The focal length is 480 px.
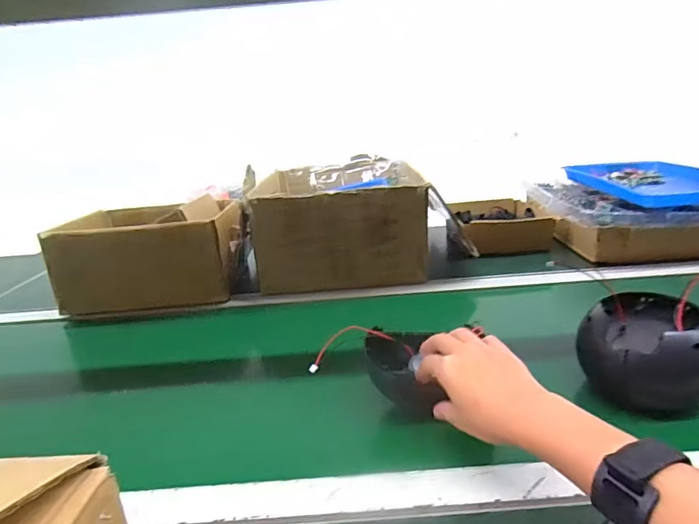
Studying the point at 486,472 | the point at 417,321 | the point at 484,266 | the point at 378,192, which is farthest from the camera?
the point at 484,266

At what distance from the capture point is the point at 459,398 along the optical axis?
38.0 cm

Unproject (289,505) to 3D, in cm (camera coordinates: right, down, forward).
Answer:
(-4.9, 20.0, 39.8)

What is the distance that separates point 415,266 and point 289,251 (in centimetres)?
21.7

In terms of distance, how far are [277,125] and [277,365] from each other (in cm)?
133.7

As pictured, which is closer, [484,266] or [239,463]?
[239,463]

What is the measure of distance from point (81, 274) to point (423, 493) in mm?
684

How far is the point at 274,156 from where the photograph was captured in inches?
79.84

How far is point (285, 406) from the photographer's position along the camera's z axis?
2.890 ft

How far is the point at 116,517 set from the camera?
11.22 inches

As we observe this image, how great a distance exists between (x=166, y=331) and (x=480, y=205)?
704 mm

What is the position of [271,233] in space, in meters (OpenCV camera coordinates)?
(-0.127, -0.047, 0.794)

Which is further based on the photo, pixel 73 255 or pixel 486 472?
pixel 73 255

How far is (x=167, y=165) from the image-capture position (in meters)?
1.87

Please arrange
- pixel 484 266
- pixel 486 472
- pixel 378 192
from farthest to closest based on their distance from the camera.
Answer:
pixel 484 266 → pixel 378 192 → pixel 486 472

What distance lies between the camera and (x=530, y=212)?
103.4 centimetres

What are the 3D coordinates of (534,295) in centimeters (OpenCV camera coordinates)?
(32.5, 5.9, 83.2)

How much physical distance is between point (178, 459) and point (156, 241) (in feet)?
1.24

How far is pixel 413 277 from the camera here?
2.744ft

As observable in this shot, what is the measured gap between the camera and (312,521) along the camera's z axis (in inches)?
14.81

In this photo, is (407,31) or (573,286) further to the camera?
(407,31)

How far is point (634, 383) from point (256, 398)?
24.82 inches

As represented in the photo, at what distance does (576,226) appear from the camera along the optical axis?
2.820ft
